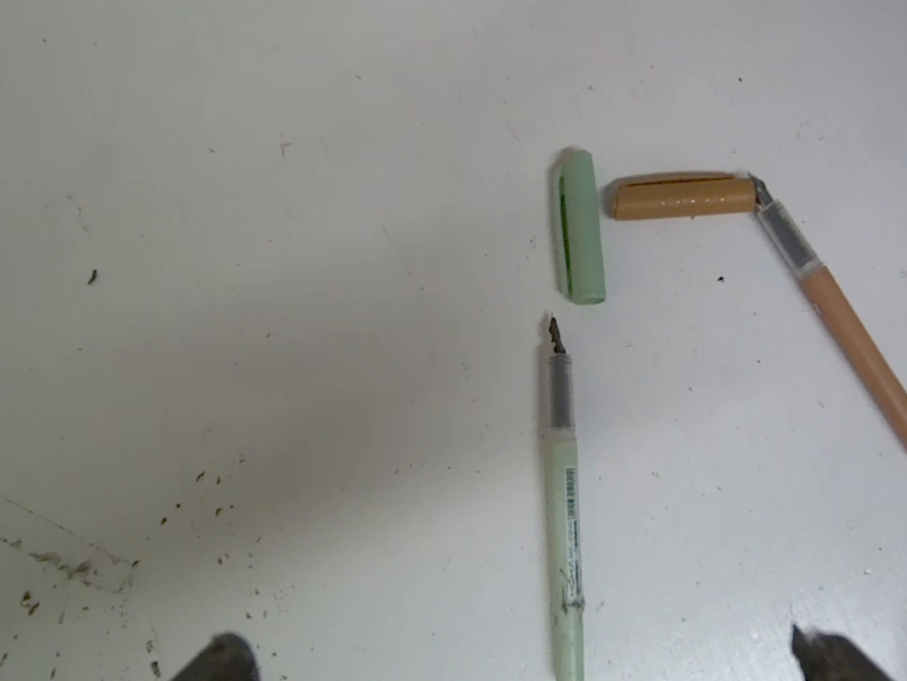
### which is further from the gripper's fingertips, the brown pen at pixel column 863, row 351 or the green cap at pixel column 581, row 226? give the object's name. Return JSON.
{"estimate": "brown pen"}

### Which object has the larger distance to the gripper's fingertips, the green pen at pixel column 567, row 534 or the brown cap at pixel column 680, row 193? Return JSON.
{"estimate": "brown cap"}

